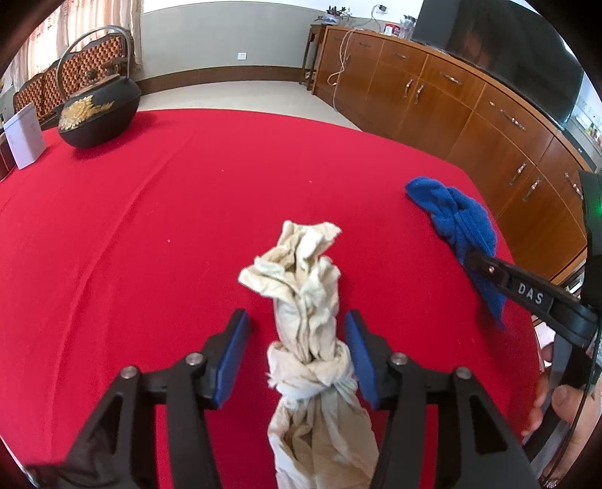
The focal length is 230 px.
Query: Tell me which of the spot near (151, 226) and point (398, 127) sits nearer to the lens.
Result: the spot near (151, 226)
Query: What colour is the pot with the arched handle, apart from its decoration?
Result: Black
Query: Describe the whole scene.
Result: A gripper is positioned around a twisted, knotted beige cloth on a red-covered table, with a crumpled blue cloth off to the right. A dark pot with an arched handle and a white container are at the far left. Behind the table are a long wooden cabinet and a large dark screen.
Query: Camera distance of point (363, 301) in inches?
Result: 5.6 in
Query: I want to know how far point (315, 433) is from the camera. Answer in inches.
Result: 3.3 in
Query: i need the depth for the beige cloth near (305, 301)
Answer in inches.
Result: 4.1 in
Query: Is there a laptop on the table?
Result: No, there is no laptop on the table.
